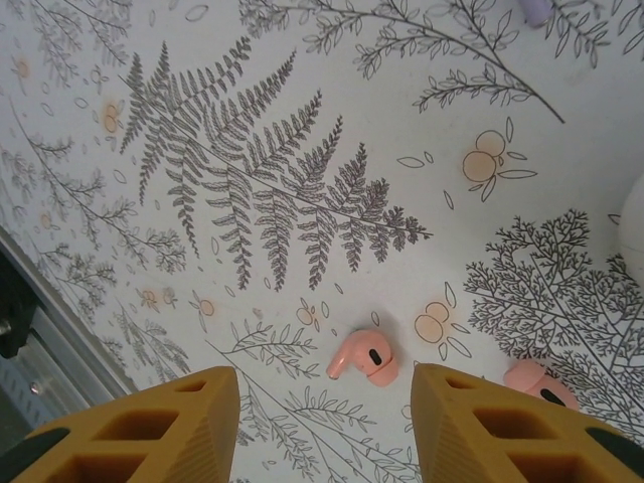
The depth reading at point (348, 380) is 166 millimetres.
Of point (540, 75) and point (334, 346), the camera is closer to point (540, 75).
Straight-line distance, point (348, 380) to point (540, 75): 129 millimetres.
